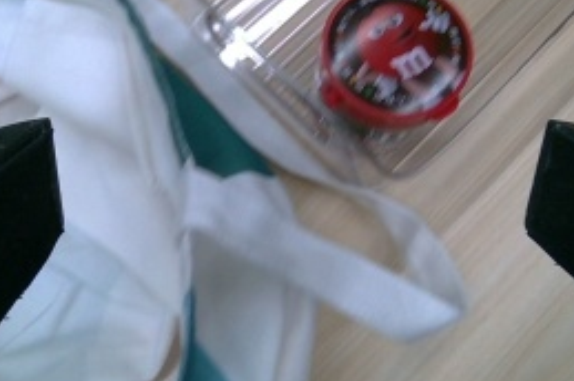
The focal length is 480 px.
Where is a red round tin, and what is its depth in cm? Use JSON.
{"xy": [395, 54], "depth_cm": 21.5}
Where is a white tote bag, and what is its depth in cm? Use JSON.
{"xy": [1, 69], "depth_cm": 25.2}
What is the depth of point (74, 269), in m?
0.261
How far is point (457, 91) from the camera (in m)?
0.205
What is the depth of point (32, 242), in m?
0.081
